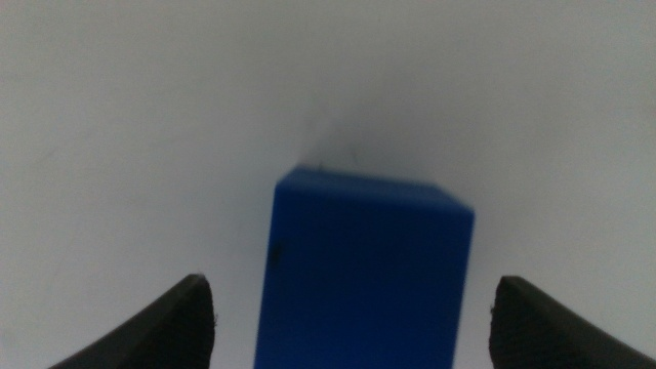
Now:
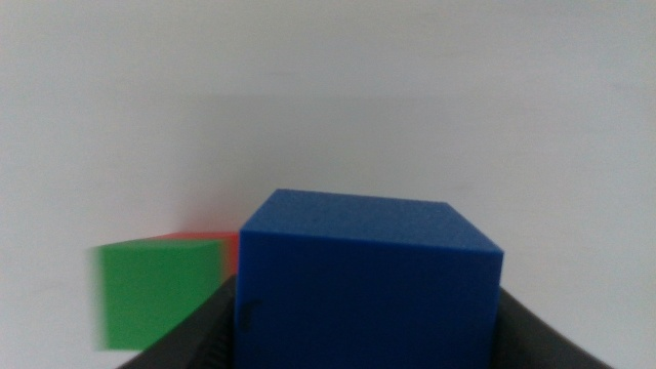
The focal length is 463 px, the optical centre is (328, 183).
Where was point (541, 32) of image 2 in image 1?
[106, 30]
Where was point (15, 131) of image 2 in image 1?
out of view
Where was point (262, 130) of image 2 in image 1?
out of view
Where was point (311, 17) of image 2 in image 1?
out of view
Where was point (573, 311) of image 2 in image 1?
out of view
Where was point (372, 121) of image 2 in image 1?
out of view
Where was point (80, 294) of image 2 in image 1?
out of view
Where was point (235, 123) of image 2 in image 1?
out of view
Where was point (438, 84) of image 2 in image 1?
out of view
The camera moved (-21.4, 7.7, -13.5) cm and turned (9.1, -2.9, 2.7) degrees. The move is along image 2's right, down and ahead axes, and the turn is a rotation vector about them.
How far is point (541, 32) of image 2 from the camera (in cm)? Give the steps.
Match in image 1: (106, 30)
Lens distortion: small
Corrected for the turn = (106, 30) rotated by (-9.1, 2.9, -2.7) degrees = (137, 120)
Shift in x = 137 - 541 = -404 px
Pixels from centre = 137 - 328 = -191 px
Depth = (focal length * move right - pixels from centre * move ahead) / shift = (463 * (-21.4) - (-191) * (-13.5)) / (-404) = (-9908.2 - 2578.5) / (-404) = -12486.7 / (-404) = 30.9 cm
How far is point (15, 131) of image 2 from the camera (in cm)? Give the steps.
Match in image 1: out of view, so can't triangulate
Depth by eye ≈ 32.3 cm
